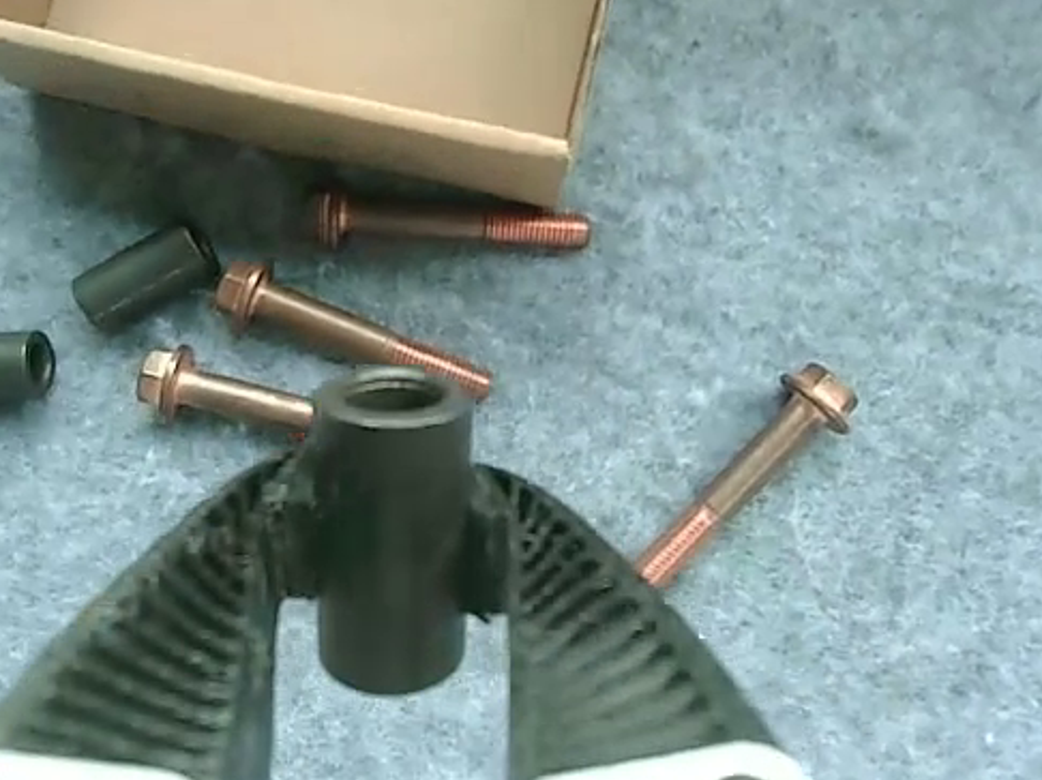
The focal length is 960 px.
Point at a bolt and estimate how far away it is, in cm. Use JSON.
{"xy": [817, 403], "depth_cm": 23.9}
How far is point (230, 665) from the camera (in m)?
0.089
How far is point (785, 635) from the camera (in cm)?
24.7
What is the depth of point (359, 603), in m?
0.115
